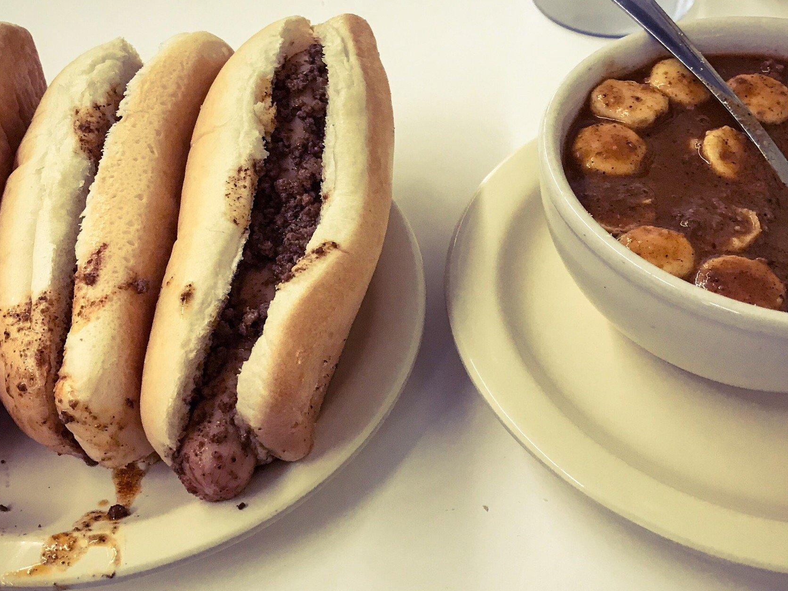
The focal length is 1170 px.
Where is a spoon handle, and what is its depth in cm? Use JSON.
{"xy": [672, 40], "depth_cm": 33.2}
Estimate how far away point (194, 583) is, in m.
0.305
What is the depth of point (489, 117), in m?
0.422
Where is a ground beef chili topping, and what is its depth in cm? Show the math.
Position in the image: (259, 267)
Edges: (197, 494), (317, 47)
Size in the image = √((317 - 197)² + (494 - 47)²) = 463 px
Actual size ≈ 13.4 cm
Depth = focal length × actual size / size in the image = 1170 × 13.4 / 463 = 33.9 cm
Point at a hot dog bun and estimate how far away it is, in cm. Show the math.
Position in the image: (226, 234)
Edges: (206, 496), (333, 18)
Size in the image = √((333 - 206)² + (496 - 18)²) = 495 px
Actual size ≈ 13.8 cm
Depth = focal length × actual size / size in the image = 1170 × 13.8 / 495 = 32.6 cm
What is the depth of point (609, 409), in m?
0.312
